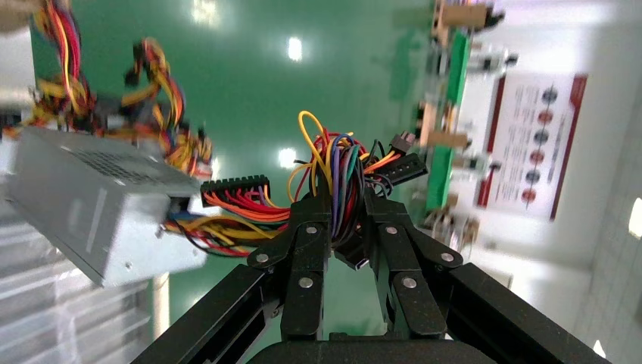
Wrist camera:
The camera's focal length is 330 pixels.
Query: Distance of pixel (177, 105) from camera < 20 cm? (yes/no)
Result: no
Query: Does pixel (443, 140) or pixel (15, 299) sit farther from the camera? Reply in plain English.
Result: Pixel (443, 140) sits farther back.
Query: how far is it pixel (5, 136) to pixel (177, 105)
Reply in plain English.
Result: I'd say 19.1 cm.
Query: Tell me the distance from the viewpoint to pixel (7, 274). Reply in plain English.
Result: Estimated at 46.9 cm.
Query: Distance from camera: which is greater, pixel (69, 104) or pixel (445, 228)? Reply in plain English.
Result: Pixel (445, 228) is deeper.
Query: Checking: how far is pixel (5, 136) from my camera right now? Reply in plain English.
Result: That's 33.9 cm.
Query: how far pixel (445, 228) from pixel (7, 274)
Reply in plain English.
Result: About 558.6 cm apart.
